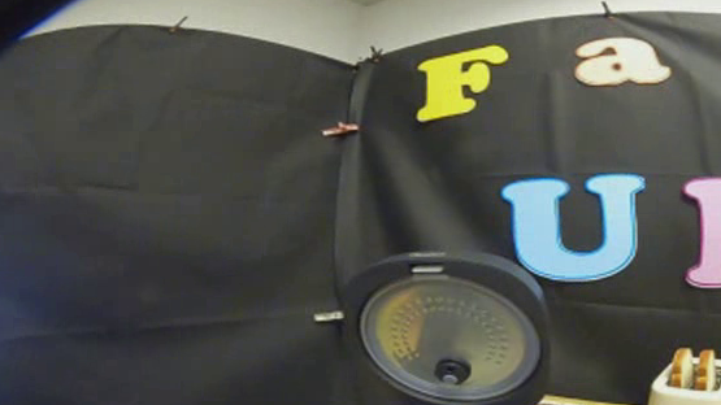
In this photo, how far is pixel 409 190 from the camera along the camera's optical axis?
1.114 metres

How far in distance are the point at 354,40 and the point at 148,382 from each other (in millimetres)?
1443

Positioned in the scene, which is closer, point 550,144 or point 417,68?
point 550,144

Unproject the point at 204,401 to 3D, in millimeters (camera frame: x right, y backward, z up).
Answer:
(-440, -901, -519)

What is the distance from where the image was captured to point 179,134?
1000 millimetres

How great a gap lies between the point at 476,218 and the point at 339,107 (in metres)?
0.636

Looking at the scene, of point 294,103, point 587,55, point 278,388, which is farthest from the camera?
point 294,103

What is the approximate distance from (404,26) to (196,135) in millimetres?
808

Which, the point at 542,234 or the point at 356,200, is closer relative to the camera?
the point at 542,234

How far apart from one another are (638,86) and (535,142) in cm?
29.2

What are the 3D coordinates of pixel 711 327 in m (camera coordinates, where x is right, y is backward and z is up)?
(0.714, -0.585, -0.254)

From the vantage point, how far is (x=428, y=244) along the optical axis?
1056mm

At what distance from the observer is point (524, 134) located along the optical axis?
92.9 centimetres

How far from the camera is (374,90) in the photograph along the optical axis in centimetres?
125.9

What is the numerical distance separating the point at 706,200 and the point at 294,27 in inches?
55.69

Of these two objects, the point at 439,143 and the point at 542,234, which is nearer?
the point at 542,234

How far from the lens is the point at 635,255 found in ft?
2.369

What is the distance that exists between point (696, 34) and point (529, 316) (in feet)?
2.962

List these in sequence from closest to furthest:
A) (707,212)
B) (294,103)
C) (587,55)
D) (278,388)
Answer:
(707,212)
(587,55)
(278,388)
(294,103)

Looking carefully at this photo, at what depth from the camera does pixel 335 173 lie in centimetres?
128.2

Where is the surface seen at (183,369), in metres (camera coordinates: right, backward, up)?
(-0.472, -0.896, -0.412)

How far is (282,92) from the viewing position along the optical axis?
1.204 meters

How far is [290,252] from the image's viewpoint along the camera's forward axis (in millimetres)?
1150
